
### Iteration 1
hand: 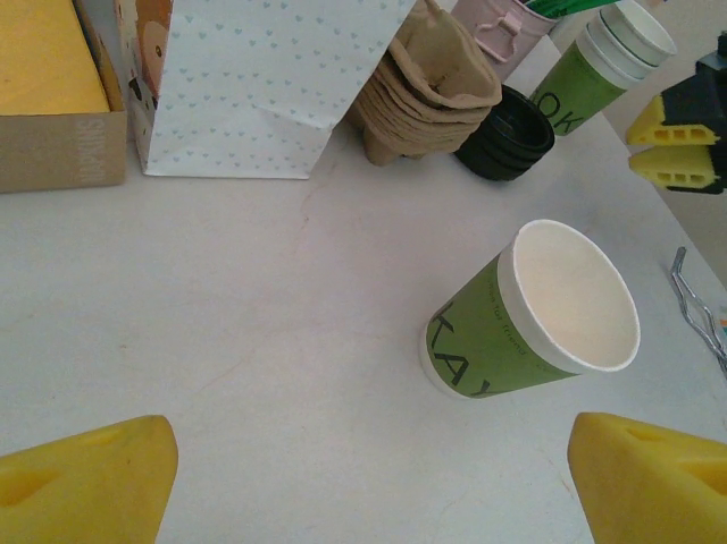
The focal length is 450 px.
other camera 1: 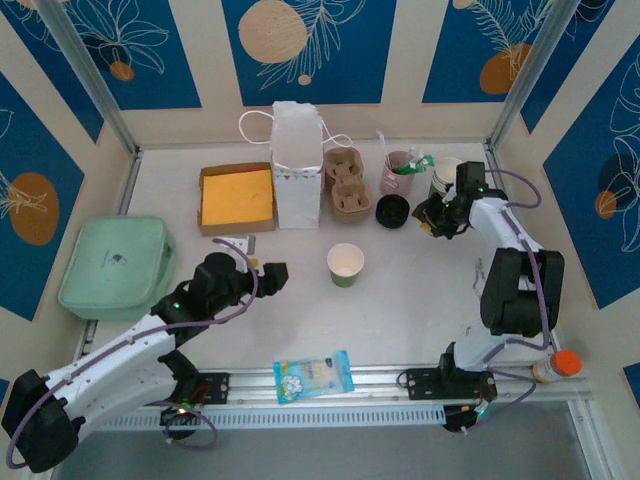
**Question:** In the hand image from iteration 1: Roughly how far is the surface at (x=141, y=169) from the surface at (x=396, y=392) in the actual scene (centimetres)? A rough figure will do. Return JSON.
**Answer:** {"estimate_cm": 21}


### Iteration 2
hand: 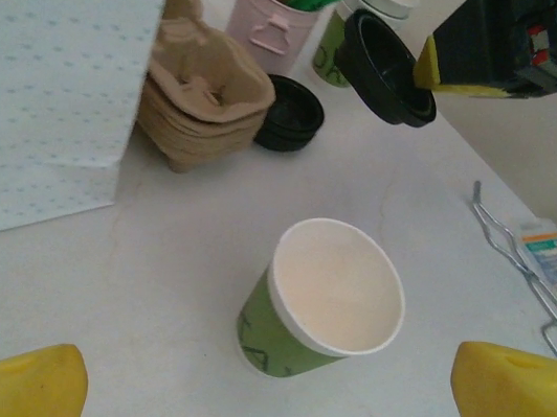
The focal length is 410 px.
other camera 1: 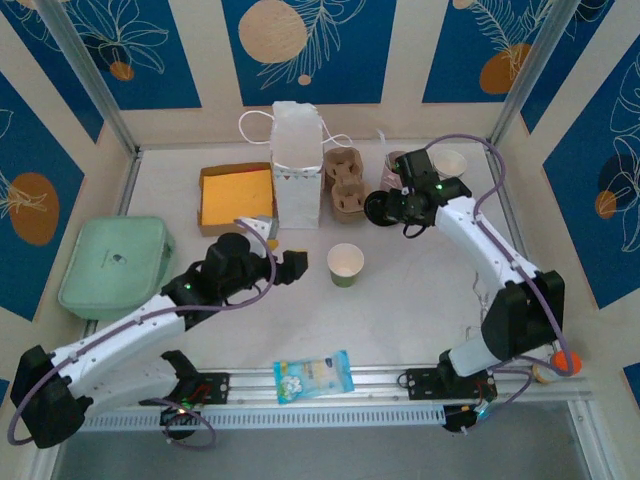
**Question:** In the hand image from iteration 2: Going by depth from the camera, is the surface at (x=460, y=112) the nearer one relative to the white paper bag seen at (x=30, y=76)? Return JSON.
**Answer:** {"estimate": false}

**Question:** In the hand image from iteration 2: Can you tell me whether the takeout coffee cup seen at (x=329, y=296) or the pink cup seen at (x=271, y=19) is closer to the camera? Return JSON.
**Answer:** {"estimate": "takeout coffee cup"}


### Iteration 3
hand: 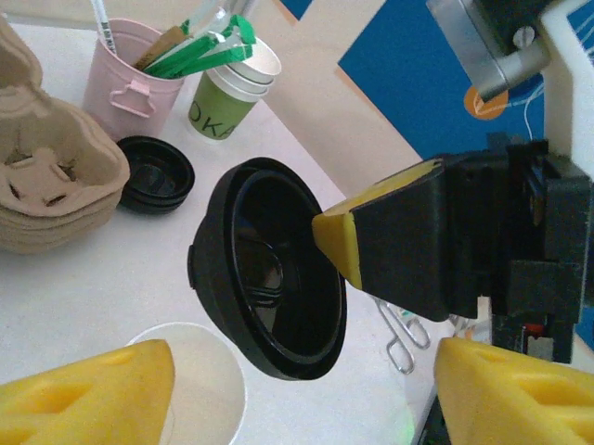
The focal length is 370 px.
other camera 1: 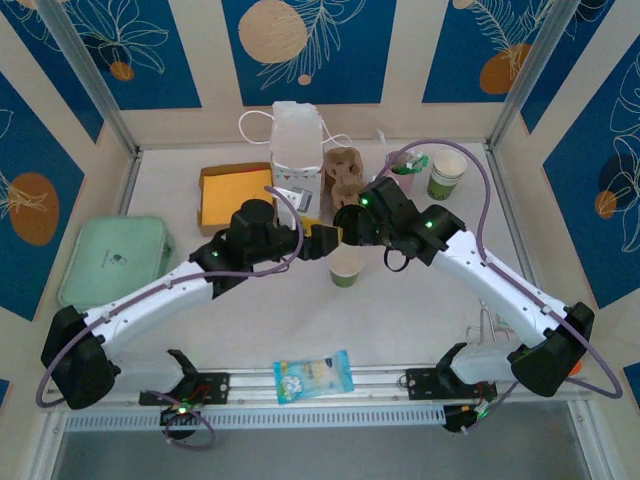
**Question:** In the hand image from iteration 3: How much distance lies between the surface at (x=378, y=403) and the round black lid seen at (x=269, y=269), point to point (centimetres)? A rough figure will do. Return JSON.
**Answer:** {"estimate_cm": 35}

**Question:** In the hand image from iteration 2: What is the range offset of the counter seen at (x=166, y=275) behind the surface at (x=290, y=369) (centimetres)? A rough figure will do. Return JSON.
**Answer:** {"estimate_cm": 5}

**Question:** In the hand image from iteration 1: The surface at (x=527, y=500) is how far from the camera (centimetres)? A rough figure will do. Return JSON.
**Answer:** {"estimate_cm": 28}

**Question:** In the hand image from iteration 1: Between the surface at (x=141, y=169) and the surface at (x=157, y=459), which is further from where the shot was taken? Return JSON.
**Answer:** {"estimate": "surface at (x=141, y=169)"}

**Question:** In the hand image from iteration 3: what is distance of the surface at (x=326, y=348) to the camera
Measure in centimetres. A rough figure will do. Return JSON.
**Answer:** {"estimate_cm": 15}

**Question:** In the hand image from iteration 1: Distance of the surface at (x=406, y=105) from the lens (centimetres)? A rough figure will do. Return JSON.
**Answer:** {"estimate_cm": 31}

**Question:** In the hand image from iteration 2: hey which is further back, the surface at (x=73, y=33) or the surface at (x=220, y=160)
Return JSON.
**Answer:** {"estimate": "surface at (x=220, y=160)"}

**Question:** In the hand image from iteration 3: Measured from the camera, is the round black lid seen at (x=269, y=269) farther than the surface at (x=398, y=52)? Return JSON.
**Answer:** {"estimate": false}

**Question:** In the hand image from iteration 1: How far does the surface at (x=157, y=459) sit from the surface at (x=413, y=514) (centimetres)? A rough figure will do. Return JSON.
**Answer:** {"estimate_cm": 20}

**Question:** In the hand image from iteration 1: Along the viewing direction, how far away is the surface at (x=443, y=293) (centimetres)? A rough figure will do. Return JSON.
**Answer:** {"estimate_cm": 34}

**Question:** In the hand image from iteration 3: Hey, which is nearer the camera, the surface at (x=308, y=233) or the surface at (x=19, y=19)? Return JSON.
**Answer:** {"estimate": "surface at (x=308, y=233)"}

